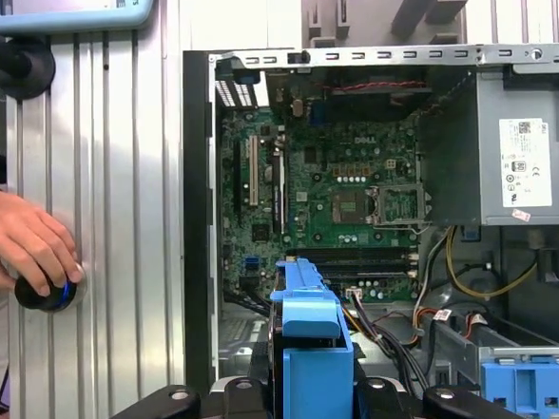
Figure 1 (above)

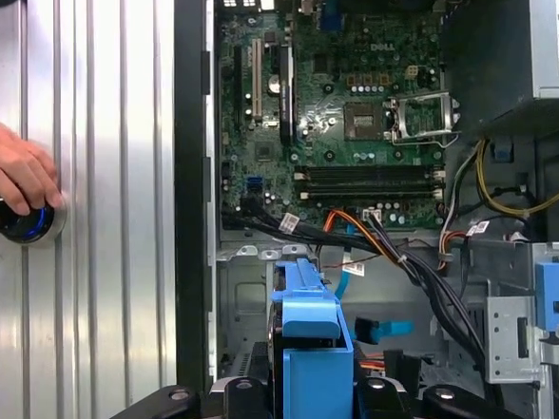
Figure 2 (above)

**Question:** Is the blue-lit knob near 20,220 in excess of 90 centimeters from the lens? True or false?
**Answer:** False.

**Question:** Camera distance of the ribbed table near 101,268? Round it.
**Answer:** Roughly 43 centimeters.

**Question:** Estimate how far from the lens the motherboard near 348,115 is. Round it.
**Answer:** Roughly 41 centimeters.

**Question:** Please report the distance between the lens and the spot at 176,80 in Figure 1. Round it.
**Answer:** Roughly 50 centimeters.

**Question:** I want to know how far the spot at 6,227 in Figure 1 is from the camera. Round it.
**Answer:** Roughly 43 centimeters.

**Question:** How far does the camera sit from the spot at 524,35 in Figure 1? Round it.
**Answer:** Roughly 49 centimeters.

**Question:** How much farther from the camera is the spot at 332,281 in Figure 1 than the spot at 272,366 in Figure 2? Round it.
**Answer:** 33 centimeters.

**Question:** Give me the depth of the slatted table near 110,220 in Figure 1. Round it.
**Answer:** Roughly 50 centimeters.

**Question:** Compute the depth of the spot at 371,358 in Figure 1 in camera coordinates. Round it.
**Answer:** Roughly 47 centimeters.

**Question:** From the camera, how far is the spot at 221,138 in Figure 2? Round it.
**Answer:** Roughly 41 centimeters.

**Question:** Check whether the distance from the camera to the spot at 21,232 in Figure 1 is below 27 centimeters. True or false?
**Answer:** False.

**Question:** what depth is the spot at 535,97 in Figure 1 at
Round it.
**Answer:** Roughly 33 centimeters.

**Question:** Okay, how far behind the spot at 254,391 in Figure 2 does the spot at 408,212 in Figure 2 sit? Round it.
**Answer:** Roughly 30 centimeters.

